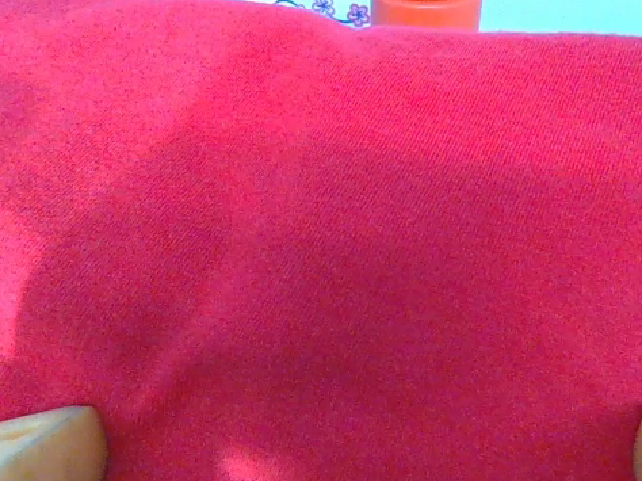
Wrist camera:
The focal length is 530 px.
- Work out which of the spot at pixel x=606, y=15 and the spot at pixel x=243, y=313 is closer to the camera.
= spot at pixel x=243, y=313
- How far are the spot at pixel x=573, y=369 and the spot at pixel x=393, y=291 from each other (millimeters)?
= 33
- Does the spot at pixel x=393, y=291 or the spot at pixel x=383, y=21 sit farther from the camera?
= spot at pixel x=383, y=21
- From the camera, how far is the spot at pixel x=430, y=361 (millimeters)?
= 90
